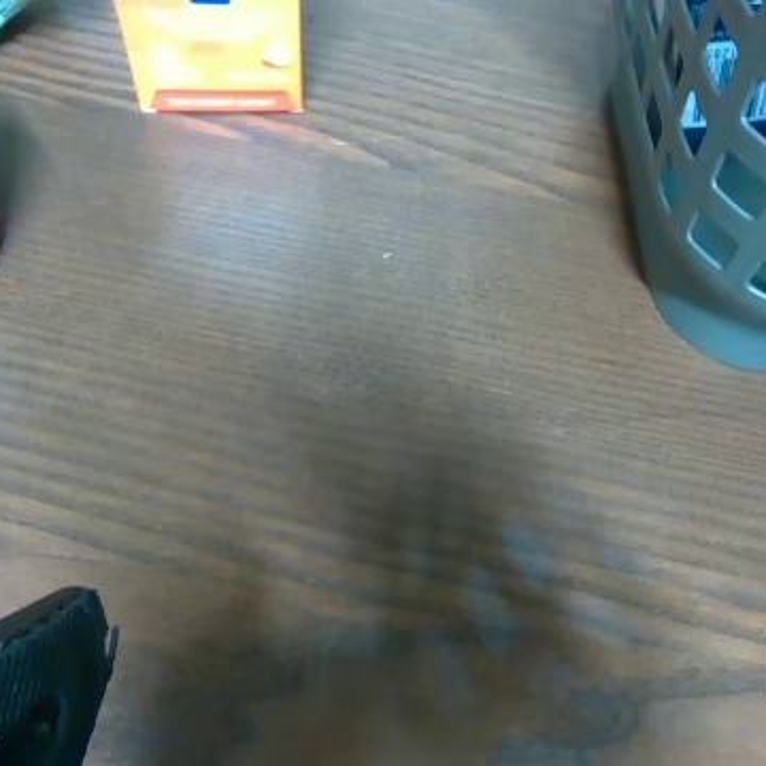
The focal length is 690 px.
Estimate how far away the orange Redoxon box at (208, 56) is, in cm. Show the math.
Physical size ≈ 6.6 cm
Opposite edges: (128, 56), (301, 56)
Size in the image = 301 − 128 = 173 px
Depth = focal length × physical size ÷ size in the image = 690 × 6.6 ÷ 173 = 26.3 cm
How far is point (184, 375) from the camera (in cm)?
22.2
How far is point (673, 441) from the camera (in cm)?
23.6
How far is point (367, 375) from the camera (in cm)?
23.3
